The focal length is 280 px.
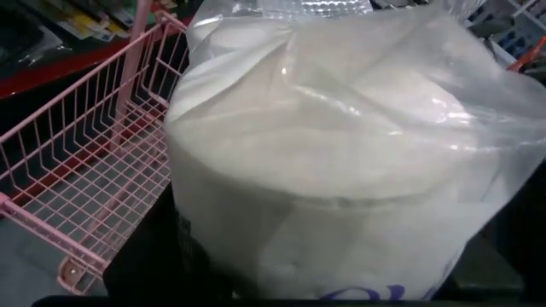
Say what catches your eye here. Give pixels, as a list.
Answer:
- wrapped roll pack (324, 146)

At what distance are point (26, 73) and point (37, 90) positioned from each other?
0.048 meters

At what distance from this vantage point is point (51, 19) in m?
0.798

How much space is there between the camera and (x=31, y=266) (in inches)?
35.86

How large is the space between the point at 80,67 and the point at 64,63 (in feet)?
0.132

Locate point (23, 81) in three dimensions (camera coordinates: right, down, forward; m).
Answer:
(-0.635, -0.187, 0.711)

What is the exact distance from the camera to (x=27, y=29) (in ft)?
2.373

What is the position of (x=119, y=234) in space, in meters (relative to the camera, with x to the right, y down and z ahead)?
(-0.570, 0.297, 1.040)

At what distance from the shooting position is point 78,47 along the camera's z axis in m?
0.808

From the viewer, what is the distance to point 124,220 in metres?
1.067

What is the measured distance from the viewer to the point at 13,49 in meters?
0.694

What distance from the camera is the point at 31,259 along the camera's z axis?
0.925 meters

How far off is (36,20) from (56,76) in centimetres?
15.7

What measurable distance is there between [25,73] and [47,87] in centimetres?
5.7

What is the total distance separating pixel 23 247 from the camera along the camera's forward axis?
93.9 cm
